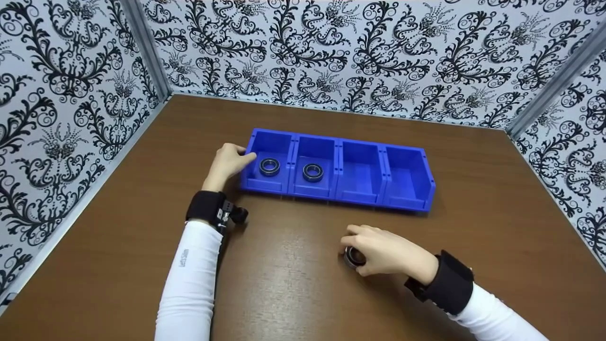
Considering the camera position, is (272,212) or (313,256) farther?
(272,212)

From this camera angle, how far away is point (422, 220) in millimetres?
553

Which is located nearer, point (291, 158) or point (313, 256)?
point (313, 256)

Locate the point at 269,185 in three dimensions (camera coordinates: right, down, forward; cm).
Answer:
(-7.2, 3.8, 55.6)

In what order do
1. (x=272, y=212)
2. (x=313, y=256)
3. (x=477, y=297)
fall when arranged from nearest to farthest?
(x=477, y=297) < (x=313, y=256) < (x=272, y=212)

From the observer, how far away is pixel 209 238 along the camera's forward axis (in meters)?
0.416

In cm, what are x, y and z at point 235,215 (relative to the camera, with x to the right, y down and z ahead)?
(-13.1, 9.4, 48.9)

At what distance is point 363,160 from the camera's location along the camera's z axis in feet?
2.077

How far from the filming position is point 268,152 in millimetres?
633

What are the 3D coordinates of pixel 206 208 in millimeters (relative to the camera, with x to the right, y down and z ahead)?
(-168, 70, 436)

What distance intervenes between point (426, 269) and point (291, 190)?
299mm

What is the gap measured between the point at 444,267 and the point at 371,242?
0.345ft

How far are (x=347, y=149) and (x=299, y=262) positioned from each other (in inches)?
11.64

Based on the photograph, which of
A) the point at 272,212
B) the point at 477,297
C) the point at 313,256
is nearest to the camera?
the point at 477,297

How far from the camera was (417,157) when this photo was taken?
2.065ft

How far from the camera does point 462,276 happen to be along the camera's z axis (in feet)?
1.150

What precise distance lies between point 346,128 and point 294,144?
0.999 feet

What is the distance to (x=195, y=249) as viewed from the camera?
0.395m

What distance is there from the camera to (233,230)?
0.510m

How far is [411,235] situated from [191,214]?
43.3cm

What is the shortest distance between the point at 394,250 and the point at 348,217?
180mm

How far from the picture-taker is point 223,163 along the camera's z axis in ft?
1.615
